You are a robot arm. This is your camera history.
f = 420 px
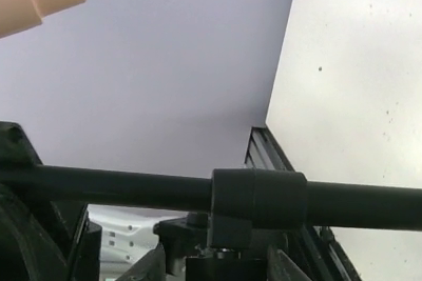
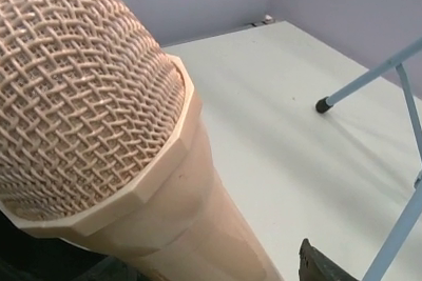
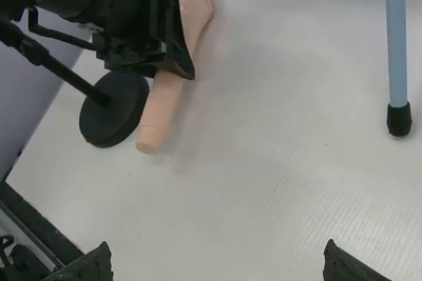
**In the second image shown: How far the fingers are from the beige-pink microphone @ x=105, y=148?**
My estimate: 8.1 cm.

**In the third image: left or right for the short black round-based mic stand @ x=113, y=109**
I'm going with left.

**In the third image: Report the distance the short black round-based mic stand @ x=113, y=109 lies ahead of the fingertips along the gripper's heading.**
35.6 cm in the pointing direction.

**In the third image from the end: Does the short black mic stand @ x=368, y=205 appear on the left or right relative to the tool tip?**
Should be right.

